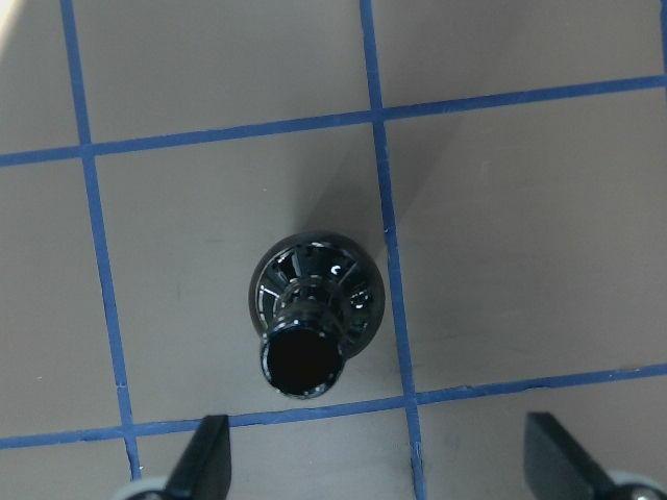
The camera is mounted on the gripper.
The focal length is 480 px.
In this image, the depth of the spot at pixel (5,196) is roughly 40 centimetres.
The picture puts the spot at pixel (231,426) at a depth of 41 centimetres.
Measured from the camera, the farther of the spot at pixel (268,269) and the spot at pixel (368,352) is the spot at pixel (368,352).
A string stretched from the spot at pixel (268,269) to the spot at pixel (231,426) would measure 23 centimetres.
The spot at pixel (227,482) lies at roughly 14 centimetres from the camera.
